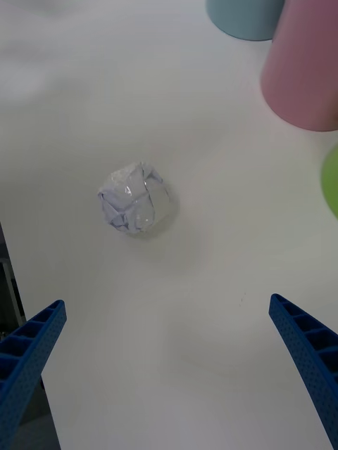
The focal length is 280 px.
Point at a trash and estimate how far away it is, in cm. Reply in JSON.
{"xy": [133, 199], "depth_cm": 28.1}
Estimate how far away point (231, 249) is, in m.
0.327
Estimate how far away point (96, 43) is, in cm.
42.1
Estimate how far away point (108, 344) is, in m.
0.306
